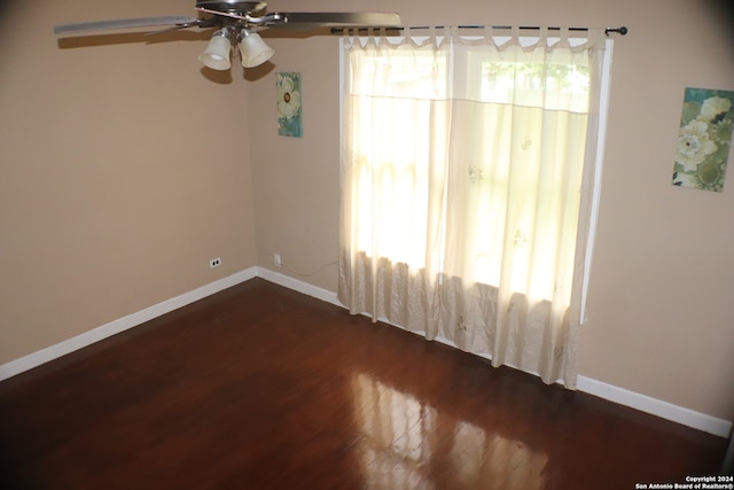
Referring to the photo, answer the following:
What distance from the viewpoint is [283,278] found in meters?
5.39

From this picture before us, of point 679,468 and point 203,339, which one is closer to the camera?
point 679,468

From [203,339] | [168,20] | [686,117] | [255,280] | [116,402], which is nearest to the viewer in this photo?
[168,20]

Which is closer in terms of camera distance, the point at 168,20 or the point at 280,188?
the point at 168,20

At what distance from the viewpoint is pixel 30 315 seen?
3.95 m

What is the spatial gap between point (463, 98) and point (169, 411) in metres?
2.77

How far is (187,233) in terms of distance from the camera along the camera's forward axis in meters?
4.89

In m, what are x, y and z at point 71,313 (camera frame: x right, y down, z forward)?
(-2.20, 0.51, 4.19)

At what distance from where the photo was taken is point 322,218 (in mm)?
4895

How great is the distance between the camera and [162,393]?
3754 mm

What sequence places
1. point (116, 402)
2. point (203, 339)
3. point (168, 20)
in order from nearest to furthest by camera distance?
point (168, 20) → point (116, 402) → point (203, 339)

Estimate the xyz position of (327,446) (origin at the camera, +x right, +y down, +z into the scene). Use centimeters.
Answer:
(-23, 116, 324)

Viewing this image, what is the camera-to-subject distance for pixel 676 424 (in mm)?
3426

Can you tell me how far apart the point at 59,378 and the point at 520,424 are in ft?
10.3

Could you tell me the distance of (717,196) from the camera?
302 centimetres

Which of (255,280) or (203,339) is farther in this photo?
(255,280)

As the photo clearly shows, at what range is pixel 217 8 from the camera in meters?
2.07

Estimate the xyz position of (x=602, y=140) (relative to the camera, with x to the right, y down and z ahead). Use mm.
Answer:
(1387, -614, 3305)

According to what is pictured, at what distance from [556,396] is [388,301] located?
147 centimetres

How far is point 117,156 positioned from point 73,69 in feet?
2.21

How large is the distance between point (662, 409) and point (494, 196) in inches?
66.1

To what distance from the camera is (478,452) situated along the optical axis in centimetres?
320

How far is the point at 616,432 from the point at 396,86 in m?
2.66
